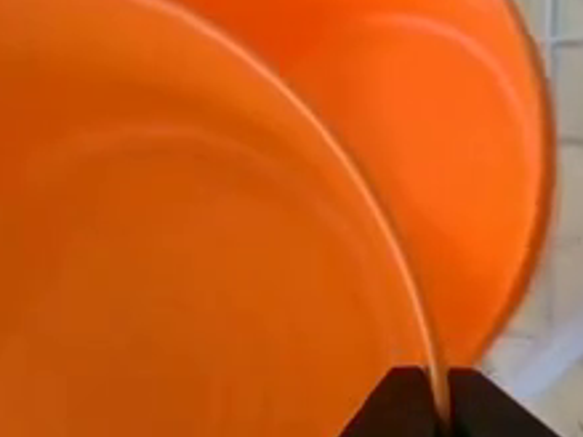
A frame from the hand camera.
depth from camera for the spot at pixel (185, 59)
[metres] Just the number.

0.122

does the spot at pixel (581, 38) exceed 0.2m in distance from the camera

Yes.

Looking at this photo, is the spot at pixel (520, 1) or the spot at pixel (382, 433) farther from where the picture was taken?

spot at pixel (520, 1)

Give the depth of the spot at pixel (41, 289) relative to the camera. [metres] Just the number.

0.154

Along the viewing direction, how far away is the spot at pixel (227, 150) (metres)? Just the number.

0.139

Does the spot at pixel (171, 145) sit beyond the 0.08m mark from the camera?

Yes.

